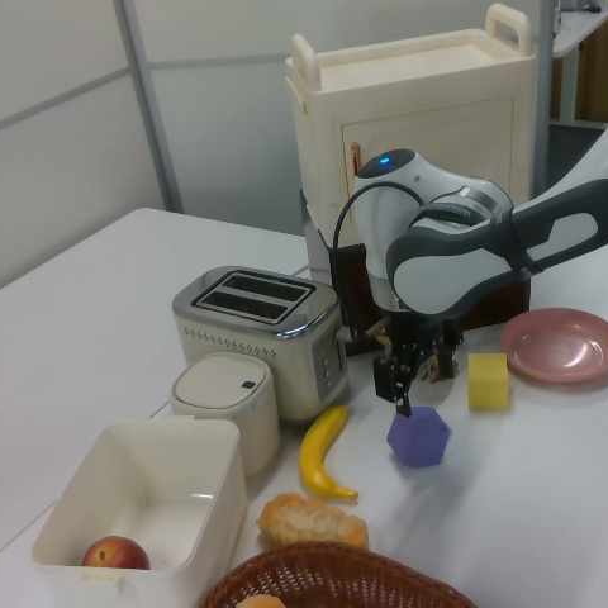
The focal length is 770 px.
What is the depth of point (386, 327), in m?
0.950
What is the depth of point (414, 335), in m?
0.934
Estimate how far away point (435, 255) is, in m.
0.737
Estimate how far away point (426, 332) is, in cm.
93.6
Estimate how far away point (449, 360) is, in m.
1.036
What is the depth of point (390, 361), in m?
0.952
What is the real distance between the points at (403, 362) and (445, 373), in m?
0.116
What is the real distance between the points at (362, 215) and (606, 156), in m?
0.281
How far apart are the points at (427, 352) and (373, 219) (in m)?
0.226
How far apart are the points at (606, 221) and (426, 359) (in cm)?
38.2
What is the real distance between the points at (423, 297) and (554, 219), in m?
0.150
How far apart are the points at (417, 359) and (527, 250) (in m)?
0.303
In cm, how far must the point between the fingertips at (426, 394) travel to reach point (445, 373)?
4.4
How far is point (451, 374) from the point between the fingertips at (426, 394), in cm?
4.5
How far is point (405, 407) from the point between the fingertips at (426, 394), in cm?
5.3
